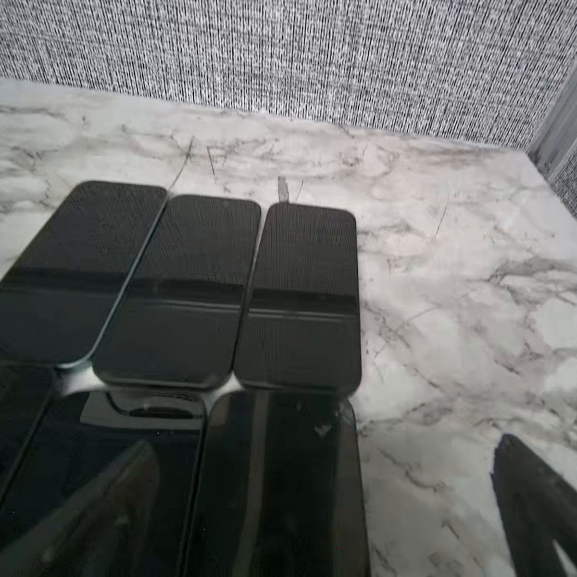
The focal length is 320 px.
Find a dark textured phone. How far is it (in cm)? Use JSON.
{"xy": [38, 321], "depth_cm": 17.7}
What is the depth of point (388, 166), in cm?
34.2
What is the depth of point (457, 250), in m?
0.268
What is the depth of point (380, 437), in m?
0.166
